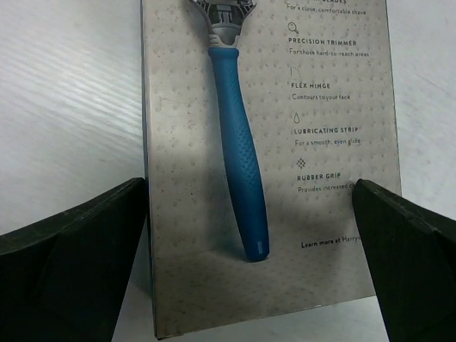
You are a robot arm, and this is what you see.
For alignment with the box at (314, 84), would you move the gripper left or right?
Right
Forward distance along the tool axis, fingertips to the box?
About 3.3 cm
